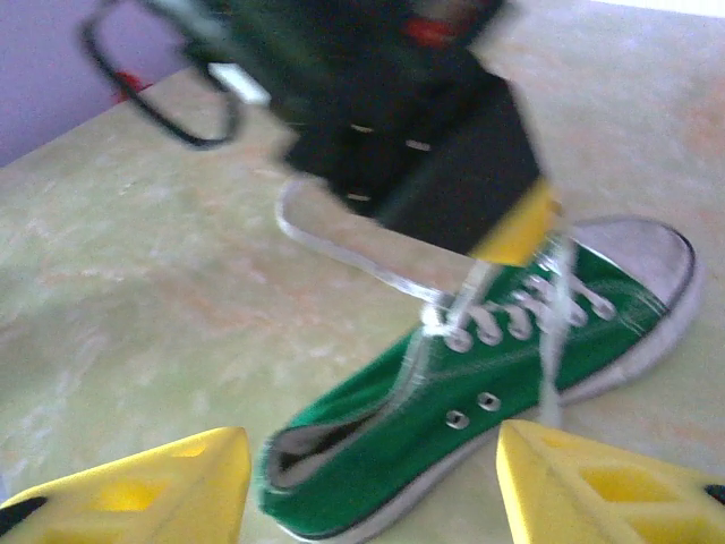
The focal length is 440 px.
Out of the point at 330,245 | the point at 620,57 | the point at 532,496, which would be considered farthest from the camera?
the point at 620,57

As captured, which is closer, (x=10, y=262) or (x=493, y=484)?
(x=493, y=484)

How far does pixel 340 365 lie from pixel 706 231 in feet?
0.818

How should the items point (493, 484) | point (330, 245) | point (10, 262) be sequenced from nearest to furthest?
1. point (493, 484)
2. point (330, 245)
3. point (10, 262)

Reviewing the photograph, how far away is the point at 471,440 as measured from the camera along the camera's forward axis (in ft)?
0.664

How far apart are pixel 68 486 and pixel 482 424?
17.0 cm

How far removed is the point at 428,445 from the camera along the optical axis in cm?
19.6

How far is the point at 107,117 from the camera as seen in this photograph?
0.537 m

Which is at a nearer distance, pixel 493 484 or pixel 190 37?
pixel 190 37

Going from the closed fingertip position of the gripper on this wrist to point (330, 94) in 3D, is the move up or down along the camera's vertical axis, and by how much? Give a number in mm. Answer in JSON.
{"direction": "up", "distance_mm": 80}

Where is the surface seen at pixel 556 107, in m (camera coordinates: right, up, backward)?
(0.171, 0.149, -0.393)

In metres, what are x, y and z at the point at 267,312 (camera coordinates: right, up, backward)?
(-0.067, -0.027, -0.302)

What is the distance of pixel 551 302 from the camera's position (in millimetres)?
213

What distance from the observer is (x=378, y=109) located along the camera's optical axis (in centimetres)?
11.0

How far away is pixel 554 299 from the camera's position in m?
0.214

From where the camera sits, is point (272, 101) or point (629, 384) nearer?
point (272, 101)

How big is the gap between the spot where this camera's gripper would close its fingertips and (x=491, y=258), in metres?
0.086

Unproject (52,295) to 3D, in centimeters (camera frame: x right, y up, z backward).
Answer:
(-25.1, -1.8, -35.0)

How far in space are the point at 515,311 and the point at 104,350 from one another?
0.274 metres

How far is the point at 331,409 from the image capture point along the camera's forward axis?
0.201m

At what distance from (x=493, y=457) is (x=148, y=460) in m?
0.185

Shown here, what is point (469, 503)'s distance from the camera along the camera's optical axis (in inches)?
8.17

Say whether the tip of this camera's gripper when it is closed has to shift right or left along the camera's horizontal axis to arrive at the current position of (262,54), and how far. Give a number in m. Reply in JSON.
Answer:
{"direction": "left", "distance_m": 0.031}

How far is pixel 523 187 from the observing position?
0.144m

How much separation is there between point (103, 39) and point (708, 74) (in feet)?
2.284

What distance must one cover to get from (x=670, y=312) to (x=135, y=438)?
301mm

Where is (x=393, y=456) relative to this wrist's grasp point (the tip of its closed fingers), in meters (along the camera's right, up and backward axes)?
(0.010, -0.042, -0.096)
